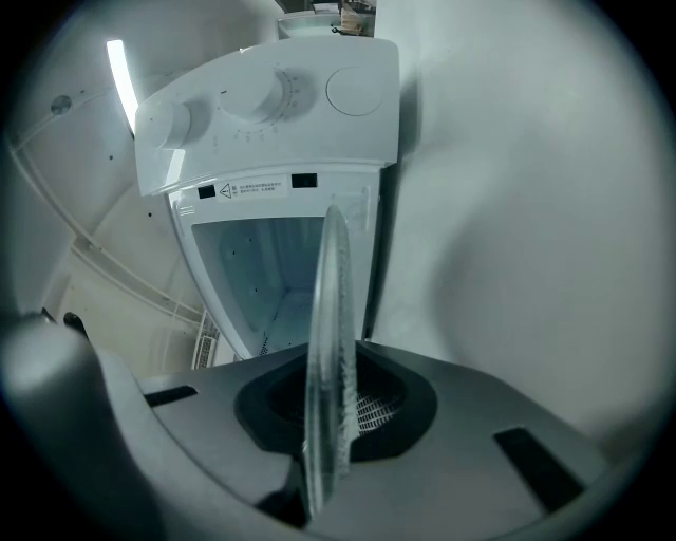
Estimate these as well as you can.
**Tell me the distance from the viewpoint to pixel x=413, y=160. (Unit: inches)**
4.0

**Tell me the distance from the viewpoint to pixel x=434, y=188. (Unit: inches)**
3.3

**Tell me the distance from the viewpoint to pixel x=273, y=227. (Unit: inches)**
15.2

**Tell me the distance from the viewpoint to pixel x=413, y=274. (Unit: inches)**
4.8

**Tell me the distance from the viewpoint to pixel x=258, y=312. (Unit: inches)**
12.7

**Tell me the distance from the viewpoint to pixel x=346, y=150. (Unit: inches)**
3.5

